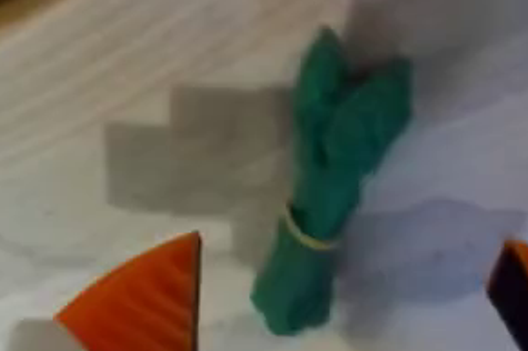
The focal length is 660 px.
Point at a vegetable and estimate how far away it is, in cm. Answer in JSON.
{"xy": [324, 188], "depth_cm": 19.4}
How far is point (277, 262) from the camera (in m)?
0.22
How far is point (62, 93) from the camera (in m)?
0.22
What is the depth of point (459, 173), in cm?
21.1
